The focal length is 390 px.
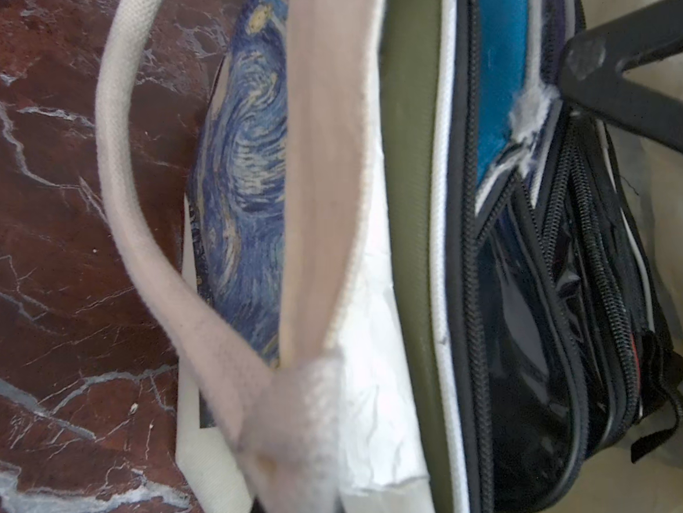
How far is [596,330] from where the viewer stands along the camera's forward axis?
176 millimetres

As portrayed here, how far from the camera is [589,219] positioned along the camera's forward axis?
17.6 cm

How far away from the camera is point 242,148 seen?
15.5cm

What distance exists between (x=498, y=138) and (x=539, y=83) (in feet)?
0.064

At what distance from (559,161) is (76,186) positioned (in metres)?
0.240

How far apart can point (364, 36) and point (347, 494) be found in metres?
0.083

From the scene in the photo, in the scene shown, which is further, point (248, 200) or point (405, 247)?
point (248, 200)

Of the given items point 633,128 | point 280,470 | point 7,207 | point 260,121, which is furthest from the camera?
point 7,207

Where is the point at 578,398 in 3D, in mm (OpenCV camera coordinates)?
(81, 46, 146)

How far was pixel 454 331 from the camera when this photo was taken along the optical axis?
9.7 centimetres

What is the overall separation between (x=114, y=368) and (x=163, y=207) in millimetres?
96

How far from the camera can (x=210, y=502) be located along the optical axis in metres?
0.200

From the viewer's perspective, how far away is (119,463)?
0.608ft

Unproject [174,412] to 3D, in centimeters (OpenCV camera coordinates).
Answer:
(-9.3, 8.1, 20.9)

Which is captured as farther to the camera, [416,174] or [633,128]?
[633,128]

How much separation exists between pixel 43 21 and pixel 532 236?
29.4cm

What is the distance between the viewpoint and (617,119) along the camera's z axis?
11.8 cm

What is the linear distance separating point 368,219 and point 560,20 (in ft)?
0.346

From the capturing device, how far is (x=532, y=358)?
5.84 inches

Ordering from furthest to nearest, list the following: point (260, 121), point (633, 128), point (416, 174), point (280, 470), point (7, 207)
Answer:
point (7, 207) > point (260, 121) > point (633, 128) > point (416, 174) > point (280, 470)

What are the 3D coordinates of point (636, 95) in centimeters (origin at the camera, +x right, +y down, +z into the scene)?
(7.9, -4.1, 11.6)

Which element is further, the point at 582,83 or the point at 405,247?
the point at 582,83

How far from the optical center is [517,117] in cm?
12.7
